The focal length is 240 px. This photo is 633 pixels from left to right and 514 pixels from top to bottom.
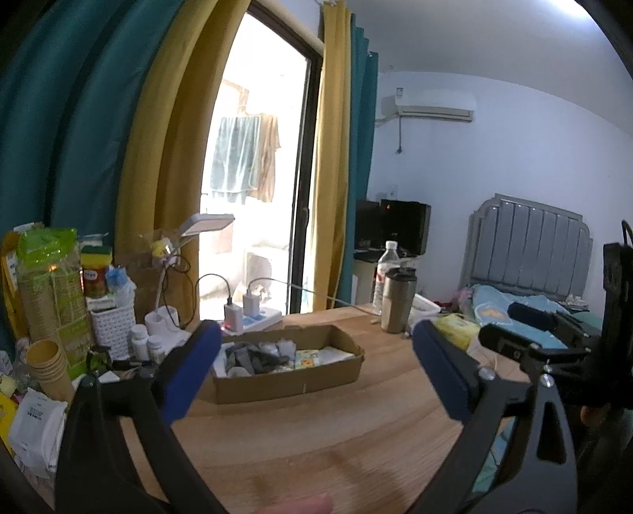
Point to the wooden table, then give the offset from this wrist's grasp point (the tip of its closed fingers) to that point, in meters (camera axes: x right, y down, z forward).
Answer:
(317, 435), offset (0.004, 0.226, 0.151)

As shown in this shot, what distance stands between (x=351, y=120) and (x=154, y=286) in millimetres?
1296

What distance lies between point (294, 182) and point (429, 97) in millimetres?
1733

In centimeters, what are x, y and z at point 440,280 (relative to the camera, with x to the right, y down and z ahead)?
(123.3, 24.5, 213.7)

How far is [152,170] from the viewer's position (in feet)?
1.619

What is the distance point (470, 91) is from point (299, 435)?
2.856 m

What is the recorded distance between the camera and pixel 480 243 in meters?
1.861

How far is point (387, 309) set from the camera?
0.599 metres

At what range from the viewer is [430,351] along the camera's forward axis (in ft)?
0.297

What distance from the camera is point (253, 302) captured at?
591 mm

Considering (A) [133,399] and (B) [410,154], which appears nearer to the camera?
(A) [133,399]

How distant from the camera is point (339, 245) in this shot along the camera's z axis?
1.314 meters

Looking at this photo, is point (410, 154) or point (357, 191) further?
point (410, 154)

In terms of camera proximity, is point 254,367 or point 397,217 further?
point 397,217

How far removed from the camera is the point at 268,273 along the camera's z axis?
2.099 meters

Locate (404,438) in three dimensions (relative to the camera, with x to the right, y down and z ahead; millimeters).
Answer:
(135, 273, 268)

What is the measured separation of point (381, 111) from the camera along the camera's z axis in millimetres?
2134

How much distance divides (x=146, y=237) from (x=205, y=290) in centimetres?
178.3

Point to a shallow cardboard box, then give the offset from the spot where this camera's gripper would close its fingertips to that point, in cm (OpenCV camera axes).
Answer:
(293, 382), offset (-3.4, 16.7, 21.9)

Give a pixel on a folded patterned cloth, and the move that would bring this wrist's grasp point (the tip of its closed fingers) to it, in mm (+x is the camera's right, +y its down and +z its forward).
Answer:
(317, 357), offset (5, 159, 306)
